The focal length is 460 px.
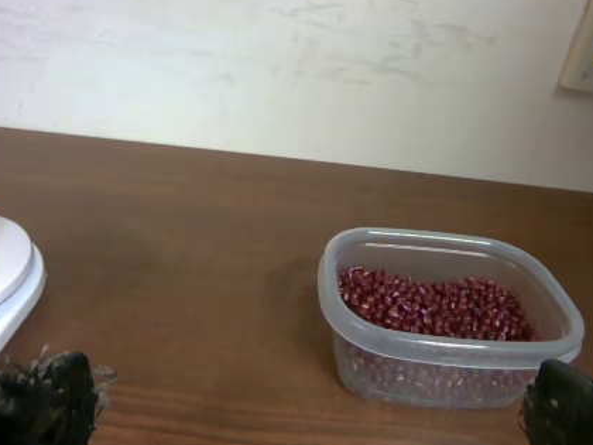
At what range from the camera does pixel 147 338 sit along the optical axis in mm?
327

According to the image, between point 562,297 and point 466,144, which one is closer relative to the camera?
point 562,297

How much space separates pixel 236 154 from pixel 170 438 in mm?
411

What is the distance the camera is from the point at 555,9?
51.8 centimetres

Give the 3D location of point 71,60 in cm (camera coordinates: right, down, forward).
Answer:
(-27.5, -19.9, 56.6)

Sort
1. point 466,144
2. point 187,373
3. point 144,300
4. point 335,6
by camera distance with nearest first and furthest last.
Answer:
point 187,373, point 144,300, point 335,6, point 466,144

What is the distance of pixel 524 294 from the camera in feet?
1.060

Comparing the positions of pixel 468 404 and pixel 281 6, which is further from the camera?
pixel 281 6

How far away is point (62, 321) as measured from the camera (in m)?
0.333

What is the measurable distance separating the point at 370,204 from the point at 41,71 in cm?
43.7

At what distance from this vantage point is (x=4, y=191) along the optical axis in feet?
1.563

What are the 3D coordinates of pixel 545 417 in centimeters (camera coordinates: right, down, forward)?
(4.9, 3.9, 8.9)

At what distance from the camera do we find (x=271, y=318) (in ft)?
1.168

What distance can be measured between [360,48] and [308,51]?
6.3 cm

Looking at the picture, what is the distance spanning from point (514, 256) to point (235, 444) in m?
0.229

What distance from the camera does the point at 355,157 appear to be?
62.3 centimetres

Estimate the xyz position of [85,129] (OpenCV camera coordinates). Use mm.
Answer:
(-277, -123, 611)

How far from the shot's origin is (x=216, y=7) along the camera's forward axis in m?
0.530

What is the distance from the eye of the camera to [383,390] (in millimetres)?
287

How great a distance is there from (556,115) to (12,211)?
2.115ft

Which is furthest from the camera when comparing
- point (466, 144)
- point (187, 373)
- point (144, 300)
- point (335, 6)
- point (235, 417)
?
point (466, 144)

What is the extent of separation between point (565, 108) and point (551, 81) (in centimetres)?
4.4

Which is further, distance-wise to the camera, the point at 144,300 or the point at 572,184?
the point at 572,184
